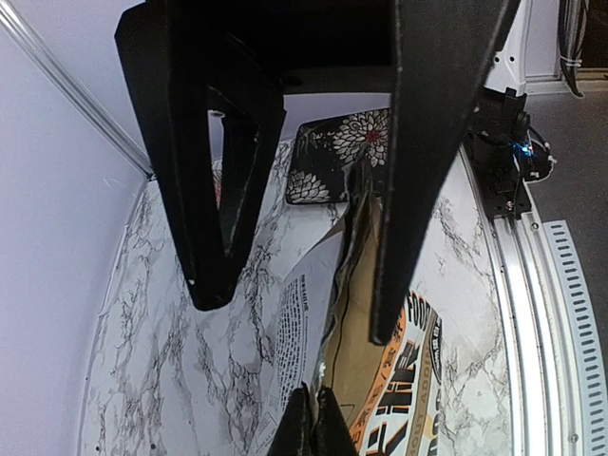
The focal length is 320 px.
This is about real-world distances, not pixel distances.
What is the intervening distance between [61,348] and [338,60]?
695 mm

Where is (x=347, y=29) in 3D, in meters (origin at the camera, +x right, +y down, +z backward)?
(0.010, -0.057, -0.076)

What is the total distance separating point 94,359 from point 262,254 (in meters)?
0.423

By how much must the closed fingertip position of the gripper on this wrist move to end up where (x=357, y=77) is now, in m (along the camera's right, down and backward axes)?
(0.015, -0.105, -0.003)

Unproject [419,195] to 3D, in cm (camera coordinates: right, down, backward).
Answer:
(1.9, -0.7, -5.2)

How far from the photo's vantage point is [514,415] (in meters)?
0.266

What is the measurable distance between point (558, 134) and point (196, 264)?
58.6cm

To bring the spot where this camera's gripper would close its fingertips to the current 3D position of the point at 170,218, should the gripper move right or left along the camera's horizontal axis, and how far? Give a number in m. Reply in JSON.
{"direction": "left", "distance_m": 0.034}

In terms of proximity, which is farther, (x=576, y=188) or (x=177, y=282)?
(x=177, y=282)

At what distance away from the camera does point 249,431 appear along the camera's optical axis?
360 mm

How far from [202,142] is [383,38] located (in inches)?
2.26

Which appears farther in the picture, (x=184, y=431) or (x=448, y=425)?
(x=184, y=431)

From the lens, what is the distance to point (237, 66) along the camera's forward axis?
0.083 metres

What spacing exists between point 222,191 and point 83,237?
671 mm

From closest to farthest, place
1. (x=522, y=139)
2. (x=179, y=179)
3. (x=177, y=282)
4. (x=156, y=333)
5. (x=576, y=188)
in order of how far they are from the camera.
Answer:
1. (x=179, y=179)
2. (x=522, y=139)
3. (x=576, y=188)
4. (x=156, y=333)
5. (x=177, y=282)

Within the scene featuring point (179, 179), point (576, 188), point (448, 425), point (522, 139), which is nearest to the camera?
point (179, 179)

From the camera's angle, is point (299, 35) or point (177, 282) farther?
point (177, 282)

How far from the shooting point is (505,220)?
383 millimetres

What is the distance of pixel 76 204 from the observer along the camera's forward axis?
0.570 m

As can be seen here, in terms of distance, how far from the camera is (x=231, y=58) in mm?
79

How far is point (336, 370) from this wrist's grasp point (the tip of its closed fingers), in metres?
0.013

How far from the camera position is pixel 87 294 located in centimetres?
56.9

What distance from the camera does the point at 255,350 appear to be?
1.369ft

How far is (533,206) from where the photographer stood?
1.235ft

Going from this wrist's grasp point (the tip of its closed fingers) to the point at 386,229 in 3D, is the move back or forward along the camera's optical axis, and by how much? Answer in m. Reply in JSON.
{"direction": "back", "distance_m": 0.037}

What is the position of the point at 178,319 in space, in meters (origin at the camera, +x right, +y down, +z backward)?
(-0.219, 0.141, -0.489)

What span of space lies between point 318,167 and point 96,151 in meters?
0.536
